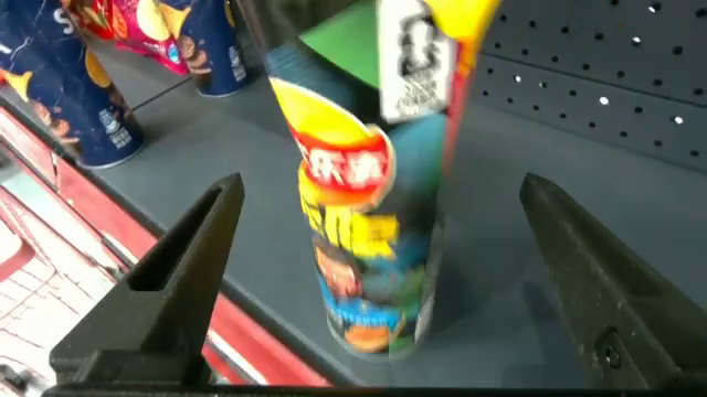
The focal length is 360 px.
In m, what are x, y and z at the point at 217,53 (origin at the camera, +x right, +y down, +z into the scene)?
(-0.141, -0.147, 0.369)

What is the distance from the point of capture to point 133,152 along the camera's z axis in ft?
1.120

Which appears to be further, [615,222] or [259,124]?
[259,124]

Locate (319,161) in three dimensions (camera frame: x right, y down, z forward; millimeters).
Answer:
(-11, -11, 109)

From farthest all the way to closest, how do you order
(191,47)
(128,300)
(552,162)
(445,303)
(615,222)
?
(191,47) > (552,162) > (615,222) > (445,303) > (128,300)

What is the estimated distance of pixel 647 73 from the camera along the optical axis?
27.7 centimetres

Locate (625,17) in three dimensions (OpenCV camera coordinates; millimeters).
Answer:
(194, -131, 265)

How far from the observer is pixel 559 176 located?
0.302 m

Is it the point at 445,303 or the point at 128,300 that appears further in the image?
the point at 445,303

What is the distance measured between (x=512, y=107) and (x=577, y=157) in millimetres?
76

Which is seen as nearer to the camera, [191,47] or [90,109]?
[90,109]

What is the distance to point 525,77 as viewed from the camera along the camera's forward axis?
1.096 feet

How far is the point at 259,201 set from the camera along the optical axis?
29.5 centimetres

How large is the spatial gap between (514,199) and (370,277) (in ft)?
0.611

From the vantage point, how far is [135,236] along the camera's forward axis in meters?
0.298

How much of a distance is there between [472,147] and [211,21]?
0.895 feet

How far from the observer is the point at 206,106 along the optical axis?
396 millimetres

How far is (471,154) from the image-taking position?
0.326 meters

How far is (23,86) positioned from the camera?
0.874ft

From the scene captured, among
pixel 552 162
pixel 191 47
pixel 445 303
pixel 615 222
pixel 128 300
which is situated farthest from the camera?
pixel 191 47

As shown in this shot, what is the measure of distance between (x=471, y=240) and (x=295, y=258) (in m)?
0.125

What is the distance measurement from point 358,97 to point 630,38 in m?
0.286

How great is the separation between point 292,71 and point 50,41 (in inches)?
11.06
